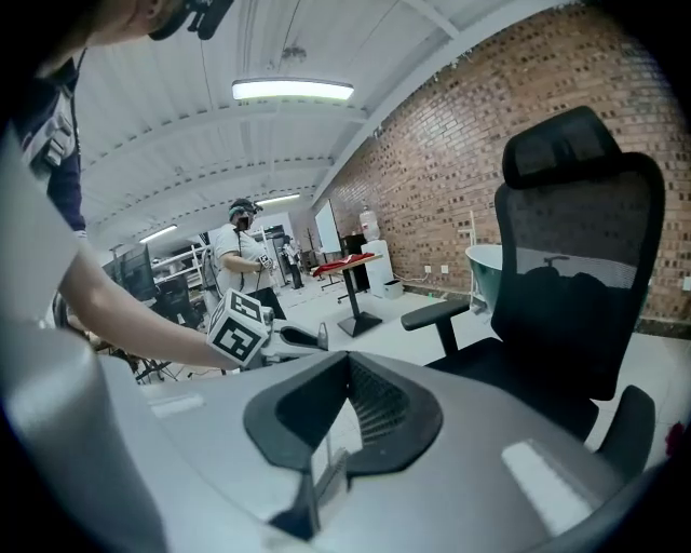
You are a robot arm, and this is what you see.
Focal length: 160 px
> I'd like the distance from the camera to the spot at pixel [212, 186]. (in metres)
2.340 metres
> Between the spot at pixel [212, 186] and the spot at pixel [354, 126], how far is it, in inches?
110.4 inches
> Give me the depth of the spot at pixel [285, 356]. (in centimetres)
23.3 centimetres
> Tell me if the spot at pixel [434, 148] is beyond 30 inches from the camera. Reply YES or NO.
YES
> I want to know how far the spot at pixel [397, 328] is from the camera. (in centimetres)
153.6 centimetres
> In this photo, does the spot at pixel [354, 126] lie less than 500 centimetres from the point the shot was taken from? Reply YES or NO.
YES
